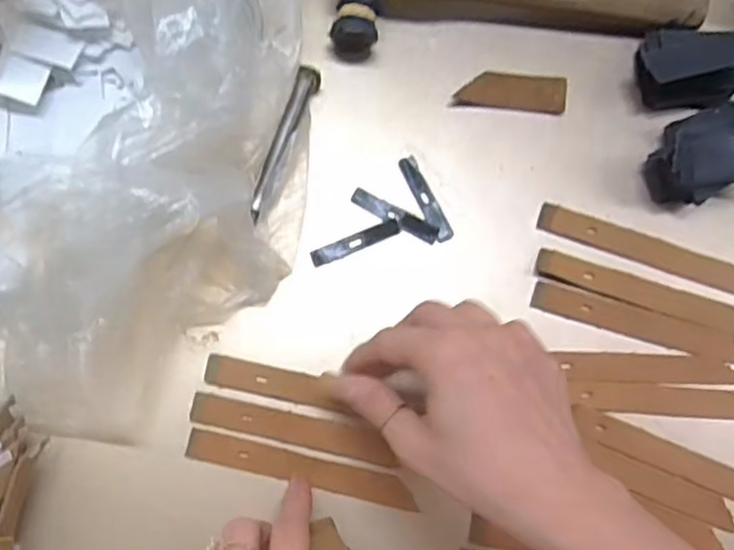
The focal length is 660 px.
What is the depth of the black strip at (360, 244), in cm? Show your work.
Edge pixels: (311, 262), (399, 225)
Actual size: about 5.4 cm
Size in the image = sqrt((399 - 311)^2 + (262 - 225)^2) = 95 px
Depth = focal length * actual size / size in the image = 660 * 5.4 / 95 = 37.5 cm
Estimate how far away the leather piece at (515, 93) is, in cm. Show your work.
Edge pixels: (454, 93), (566, 103)
Actual size: about 6.7 cm
Size in the image = sqrt((566 - 454)^2 + (103 - 93)^2) = 112 px
Depth = focal length * actual size / size in the image = 660 * 6.7 / 112 = 39.5 cm
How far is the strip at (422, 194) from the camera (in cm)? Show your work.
Edge pixels: (403, 158), (447, 241)
Actual size: about 5.4 cm
Size in the image = sqrt((447 - 403)^2 + (241 - 158)^2) = 94 px
Depth = focal length * actual size / size in the image = 660 * 5.4 / 94 = 37.9 cm
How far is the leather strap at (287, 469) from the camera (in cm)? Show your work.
Edge pixels: (188, 442), (412, 496)
Actual size: about 12.5 cm
Size in the image = sqrt((412 - 188)^2 + (496 - 442)^2) = 230 px
Depth = focal length * actual size / size in the image = 660 * 12.5 / 230 = 35.9 cm
